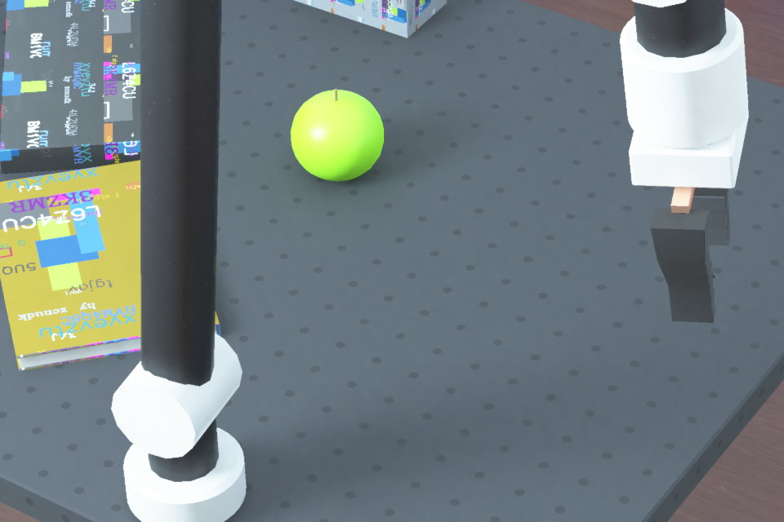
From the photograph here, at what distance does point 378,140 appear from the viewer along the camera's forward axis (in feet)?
6.83

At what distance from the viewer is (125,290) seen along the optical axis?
198.0cm

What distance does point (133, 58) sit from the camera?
86.99 inches

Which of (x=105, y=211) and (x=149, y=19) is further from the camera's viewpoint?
(x=105, y=211)

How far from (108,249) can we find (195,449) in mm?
302

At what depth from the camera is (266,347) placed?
1.95 meters

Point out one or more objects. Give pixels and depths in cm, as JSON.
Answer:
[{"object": "book", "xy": [73, 264], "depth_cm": 200.6}]

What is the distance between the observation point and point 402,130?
2162mm

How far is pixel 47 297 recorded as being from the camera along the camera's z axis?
1.98 m

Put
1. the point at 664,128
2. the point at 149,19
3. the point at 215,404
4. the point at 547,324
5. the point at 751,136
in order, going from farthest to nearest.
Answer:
the point at 751,136 → the point at 547,324 → the point at 215,404 → the point at 149,19 → the point at 664,128

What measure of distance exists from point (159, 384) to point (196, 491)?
0.10 meters

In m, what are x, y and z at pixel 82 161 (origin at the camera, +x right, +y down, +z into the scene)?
(-0.251, -0.081, 2.121)

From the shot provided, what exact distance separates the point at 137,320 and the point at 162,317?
0.871 ft

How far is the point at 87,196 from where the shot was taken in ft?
6.81

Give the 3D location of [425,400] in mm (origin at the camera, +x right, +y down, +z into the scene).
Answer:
(25, 101, 1895)

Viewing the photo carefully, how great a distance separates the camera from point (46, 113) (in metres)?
2.15

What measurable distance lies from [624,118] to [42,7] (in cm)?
51.7

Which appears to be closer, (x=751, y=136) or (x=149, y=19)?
(x=149, y=19)
